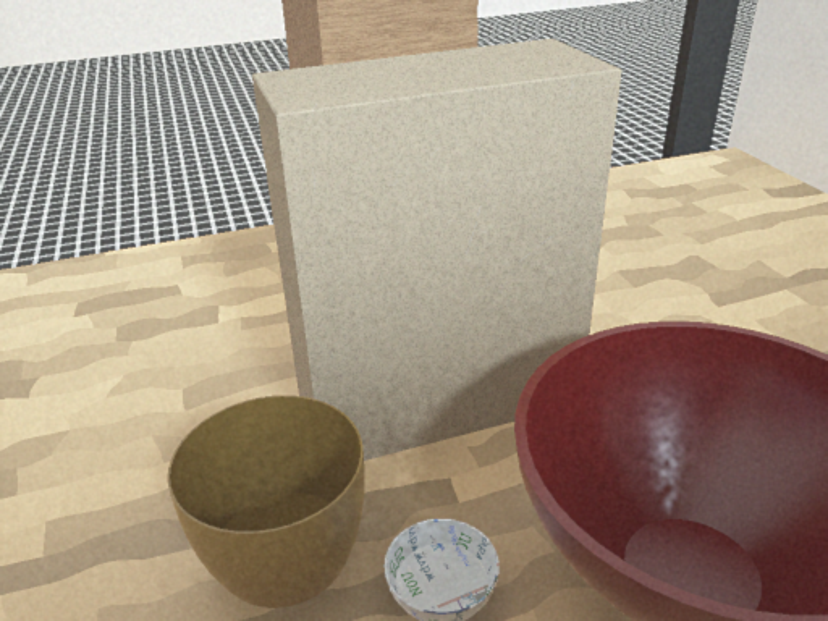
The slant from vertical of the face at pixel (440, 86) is 88°.
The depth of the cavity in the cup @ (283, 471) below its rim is 2.3 in.
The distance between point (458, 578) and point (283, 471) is 4.3 in.
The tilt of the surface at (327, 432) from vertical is 4°.
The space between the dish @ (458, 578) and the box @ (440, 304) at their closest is 2.6 in.
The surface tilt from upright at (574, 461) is 34°.
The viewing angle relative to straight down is 57°.
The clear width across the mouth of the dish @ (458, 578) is 2.0 in.
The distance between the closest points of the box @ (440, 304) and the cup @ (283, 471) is 0.5 in.
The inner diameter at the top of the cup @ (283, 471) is 3.4 in.
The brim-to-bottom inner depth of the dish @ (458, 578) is 0.5 in.
